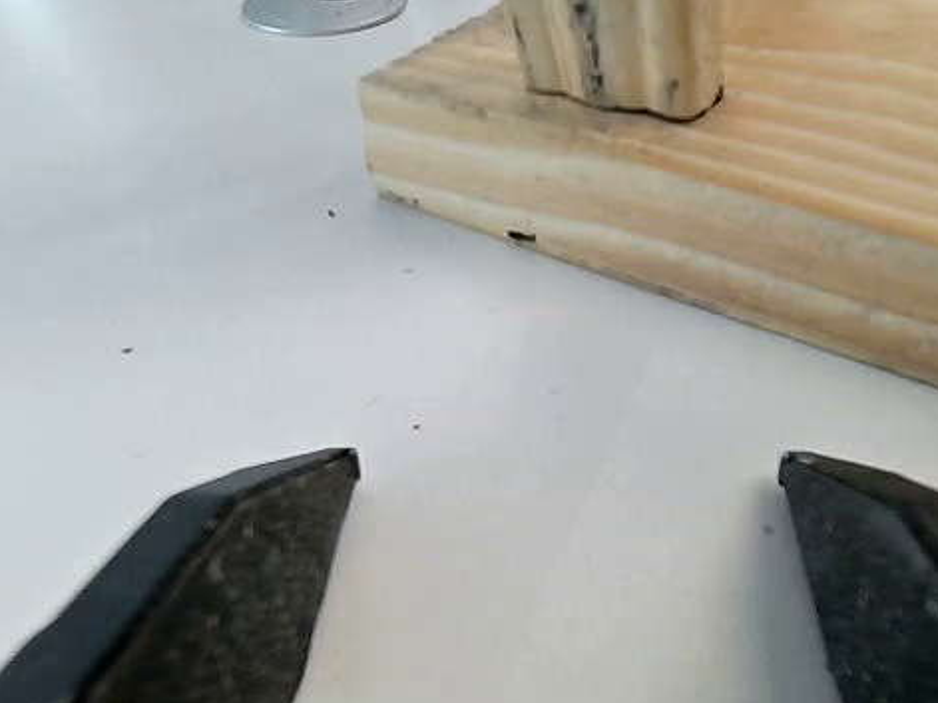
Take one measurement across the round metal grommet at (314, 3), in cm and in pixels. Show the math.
Real span ≈ 6.5 cm
Opposite edges: (241, 3), (405, 3)
Span in the image = 405 - 241 = 164 px
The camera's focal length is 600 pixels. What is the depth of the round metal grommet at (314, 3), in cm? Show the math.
Distance from the camera = focal length × real span / span in the image = 600 × 6.5 / 164 = 23.8 cm
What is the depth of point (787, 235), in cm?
11.4
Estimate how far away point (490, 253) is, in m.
0.146
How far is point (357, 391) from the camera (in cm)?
11.8
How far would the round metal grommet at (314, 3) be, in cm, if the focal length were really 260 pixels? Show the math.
Distance from the camera = focal length × real span / span in the image = 260 × 6.5 / 164 = 10.3 cm
